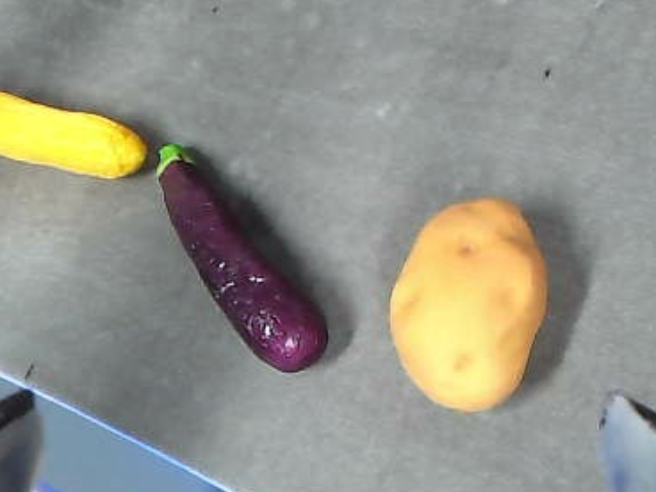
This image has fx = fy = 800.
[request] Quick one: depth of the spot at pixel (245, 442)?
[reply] The spot at pixel (245, 442) sits about 39.8 centimeters away.
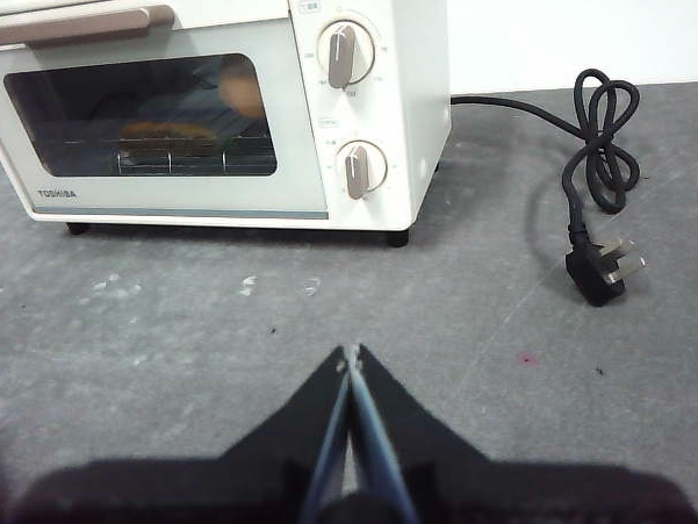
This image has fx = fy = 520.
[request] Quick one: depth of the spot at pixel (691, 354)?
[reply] The spot at pixel (691, 354) sits about 28.1 centimeters away.
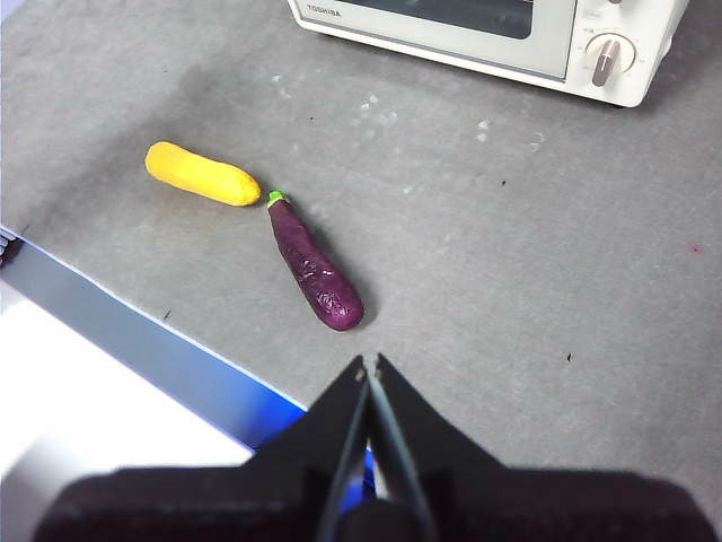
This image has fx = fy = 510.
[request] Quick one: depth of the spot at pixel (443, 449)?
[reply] The spot at pixel (443, 449) sits about 8.4 centimeters away.
